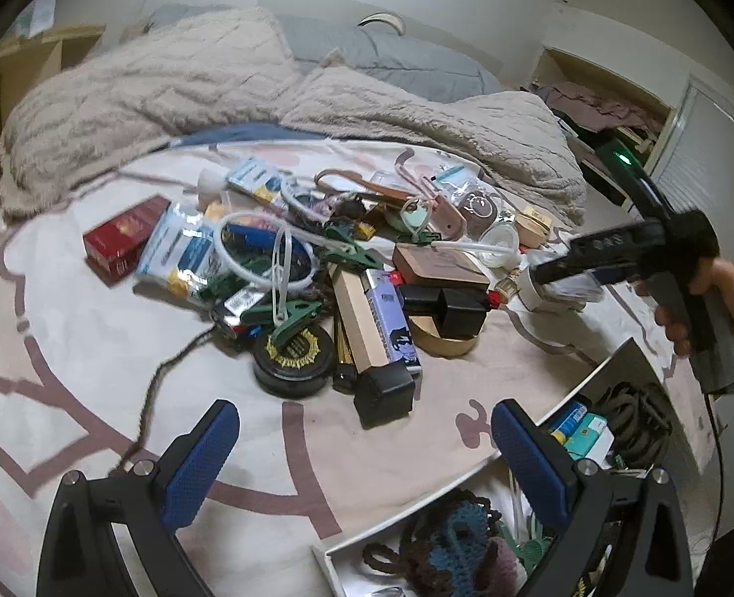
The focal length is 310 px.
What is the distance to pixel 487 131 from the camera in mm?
518

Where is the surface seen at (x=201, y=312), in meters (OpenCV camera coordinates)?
(-0.110, 0.008, 0.181)

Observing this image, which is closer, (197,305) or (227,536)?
(227,536)

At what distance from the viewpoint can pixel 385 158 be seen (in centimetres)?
40.9

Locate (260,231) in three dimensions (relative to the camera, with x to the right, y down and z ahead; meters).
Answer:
(-0.076, -0.049, 0.205)

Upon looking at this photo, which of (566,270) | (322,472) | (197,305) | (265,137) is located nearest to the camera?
(322,472)

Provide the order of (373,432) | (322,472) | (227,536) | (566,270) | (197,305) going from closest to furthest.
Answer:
1. (227,536)
2. (322,472)
3. (373,432)
4. (197,305)
5. (566,270)

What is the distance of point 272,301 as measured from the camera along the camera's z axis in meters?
0.18

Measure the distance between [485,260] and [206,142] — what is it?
391 millimetres

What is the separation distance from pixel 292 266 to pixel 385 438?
12.5cm

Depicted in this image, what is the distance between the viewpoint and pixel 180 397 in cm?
13.5

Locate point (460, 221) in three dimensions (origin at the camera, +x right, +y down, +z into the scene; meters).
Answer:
(0.097, -0.081, 0.299)

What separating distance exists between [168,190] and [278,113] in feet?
0.89

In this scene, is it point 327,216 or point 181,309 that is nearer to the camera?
point 181,309

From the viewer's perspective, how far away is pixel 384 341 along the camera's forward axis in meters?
0.19

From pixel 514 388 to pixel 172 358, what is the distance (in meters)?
0.23

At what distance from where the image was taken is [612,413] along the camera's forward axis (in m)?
0.17

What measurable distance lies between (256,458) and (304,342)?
71 mm

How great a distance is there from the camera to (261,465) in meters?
0.13

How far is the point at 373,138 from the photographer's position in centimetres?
45.6

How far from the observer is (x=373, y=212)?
285 mm

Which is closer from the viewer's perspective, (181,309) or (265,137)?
(181,309)

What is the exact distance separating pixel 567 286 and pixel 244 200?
290mm
